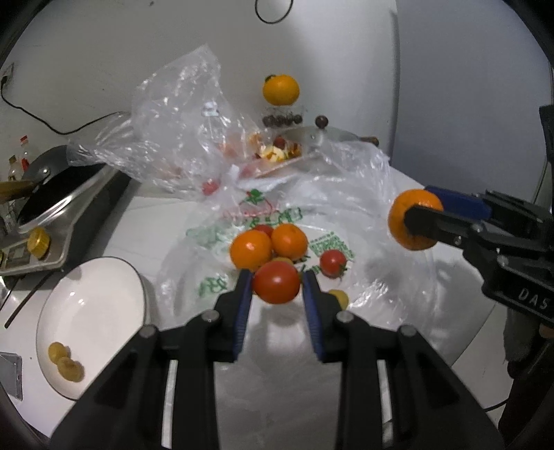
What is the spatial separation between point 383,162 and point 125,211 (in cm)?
45.0

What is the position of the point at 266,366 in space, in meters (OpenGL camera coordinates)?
(-0.007, -0.111, -0.138)

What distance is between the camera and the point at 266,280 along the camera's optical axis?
0.112m

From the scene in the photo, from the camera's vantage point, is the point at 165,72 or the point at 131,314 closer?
the point at 131,314

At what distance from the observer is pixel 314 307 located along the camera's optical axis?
89mm

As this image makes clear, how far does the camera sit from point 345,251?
23.9 centimetres

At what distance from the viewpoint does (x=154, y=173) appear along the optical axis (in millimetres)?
339

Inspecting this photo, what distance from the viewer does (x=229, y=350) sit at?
6.4 centimetres

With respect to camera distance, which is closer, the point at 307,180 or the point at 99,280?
the point at 99,280

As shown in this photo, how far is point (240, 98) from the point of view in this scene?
1.809 feet

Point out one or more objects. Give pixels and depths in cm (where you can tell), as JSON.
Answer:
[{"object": "mandarin", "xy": [398, 220], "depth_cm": 12.6}, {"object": "white bowl", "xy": [100, 297], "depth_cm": 17.5}, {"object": "flat plastic bag", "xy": [364, 221], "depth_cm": 26.1}, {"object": "small tomato", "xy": [333, 262], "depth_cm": 20.0}, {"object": "crumpled clear bag", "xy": [180, 114]}, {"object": "red tomato", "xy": [277, 282], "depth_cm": 11.0}]

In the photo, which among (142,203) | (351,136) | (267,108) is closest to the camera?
(142,203)

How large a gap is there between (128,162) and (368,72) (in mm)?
840

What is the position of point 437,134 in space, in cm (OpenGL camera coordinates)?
(44.3, 24.3, -41.4)

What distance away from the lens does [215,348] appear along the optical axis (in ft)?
0.211

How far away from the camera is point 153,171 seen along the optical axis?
0.337 m

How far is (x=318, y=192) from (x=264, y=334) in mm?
202

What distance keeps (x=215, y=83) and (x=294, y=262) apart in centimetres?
33.6
